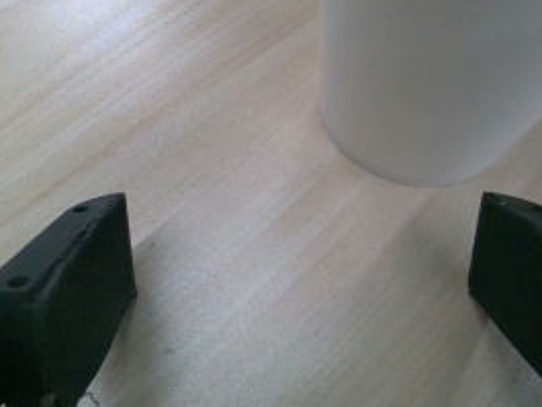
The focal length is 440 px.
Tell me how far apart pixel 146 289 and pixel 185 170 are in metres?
0.034

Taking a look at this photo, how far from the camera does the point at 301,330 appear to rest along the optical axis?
0.338 ft

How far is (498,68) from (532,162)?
0.059m

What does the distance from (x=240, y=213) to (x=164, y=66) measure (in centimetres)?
5.6

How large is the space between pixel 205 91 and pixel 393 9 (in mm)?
70

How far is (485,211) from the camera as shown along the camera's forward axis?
0.089 meters

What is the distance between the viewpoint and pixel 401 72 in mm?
88

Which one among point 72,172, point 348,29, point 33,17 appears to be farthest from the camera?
point 33,17

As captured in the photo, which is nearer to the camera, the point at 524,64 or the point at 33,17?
the point at 524,64

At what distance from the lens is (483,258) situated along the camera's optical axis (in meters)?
0.091

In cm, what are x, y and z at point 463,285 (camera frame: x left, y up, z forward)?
(-4.7, -2.0, 11.0)

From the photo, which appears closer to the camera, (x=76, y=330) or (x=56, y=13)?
(x=76, y=330)

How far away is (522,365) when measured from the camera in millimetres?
98

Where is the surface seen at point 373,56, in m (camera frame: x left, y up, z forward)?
(-0.021, 0.030, 0.089)

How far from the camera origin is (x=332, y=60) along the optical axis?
0.341 feet

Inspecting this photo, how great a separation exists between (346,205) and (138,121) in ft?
0.210

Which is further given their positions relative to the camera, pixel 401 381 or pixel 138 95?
pixel 138 95

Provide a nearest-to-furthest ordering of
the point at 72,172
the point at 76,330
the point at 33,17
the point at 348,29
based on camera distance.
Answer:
the point at 76,330, the point at 348,29, the point at 72,172, the point at 33,17

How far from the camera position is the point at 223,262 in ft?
0.360

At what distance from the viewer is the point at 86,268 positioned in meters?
0.071

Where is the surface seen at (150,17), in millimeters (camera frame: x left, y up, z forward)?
(41, 63, 147)

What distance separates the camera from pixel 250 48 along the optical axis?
0.142 m

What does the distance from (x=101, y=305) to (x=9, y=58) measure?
0.340 feet
